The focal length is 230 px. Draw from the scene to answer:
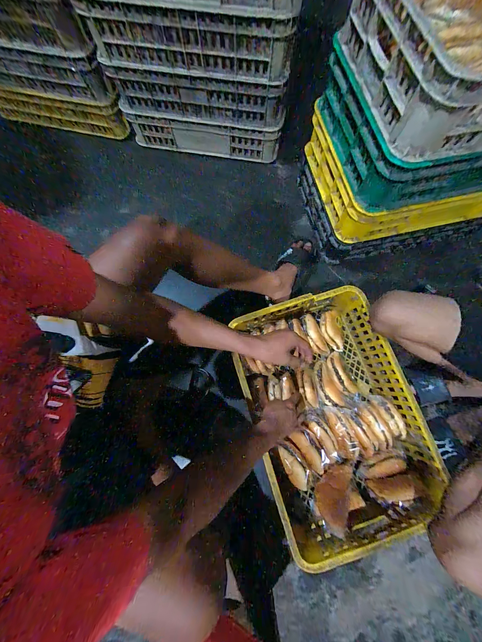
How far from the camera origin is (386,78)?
0.429 m

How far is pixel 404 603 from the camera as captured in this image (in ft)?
1.977

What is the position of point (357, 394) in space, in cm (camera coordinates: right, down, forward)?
(36.1, 23.0, 70.2)

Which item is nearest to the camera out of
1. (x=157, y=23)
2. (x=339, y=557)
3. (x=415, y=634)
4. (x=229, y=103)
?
(x=339, y=557)

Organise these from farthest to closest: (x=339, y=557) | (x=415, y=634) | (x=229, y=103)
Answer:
(x=229, y=103)
(x=415, y=634)
(x=339, y=557)

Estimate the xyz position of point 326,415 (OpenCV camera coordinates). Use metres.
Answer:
(0.252, 0.280, 0.667)

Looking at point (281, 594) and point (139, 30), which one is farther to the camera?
point (139, 30)

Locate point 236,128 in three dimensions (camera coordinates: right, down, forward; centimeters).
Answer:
(-1.6, -74.5, 87.6)

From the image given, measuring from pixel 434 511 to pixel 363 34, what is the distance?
106.2 cm

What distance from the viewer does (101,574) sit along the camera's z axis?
0.354 metres

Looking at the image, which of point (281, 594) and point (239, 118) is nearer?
point (281, 594)

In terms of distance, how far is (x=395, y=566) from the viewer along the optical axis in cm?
62.5

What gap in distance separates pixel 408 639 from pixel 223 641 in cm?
57.7

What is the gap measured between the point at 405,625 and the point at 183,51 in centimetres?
177.5

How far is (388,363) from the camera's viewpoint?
2.093 feet

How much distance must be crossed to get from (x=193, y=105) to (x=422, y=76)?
0.788 metres

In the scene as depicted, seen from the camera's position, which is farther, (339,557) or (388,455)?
(388,455)

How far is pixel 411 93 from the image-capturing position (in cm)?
39.5

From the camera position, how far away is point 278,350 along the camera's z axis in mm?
439

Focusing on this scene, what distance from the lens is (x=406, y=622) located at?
23.38 inches

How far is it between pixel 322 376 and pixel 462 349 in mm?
411

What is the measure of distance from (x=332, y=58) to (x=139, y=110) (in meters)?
0.742

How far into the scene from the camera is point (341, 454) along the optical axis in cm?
62.6
